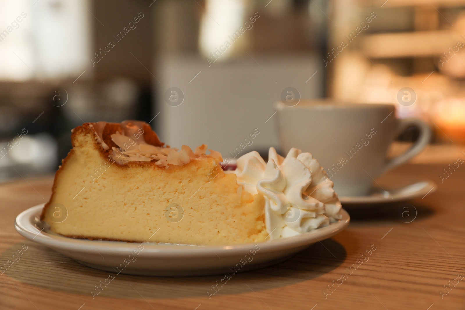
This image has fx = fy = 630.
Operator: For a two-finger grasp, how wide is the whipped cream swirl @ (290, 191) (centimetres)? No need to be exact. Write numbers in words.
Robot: Six centimetres.
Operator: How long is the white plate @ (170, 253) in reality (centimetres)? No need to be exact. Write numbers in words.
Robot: Fifteen centimetres.
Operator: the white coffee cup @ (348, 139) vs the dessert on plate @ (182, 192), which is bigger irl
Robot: The dessert on plate.
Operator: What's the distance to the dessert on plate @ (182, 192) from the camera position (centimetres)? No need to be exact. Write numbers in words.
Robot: Thirty-four centimetres.
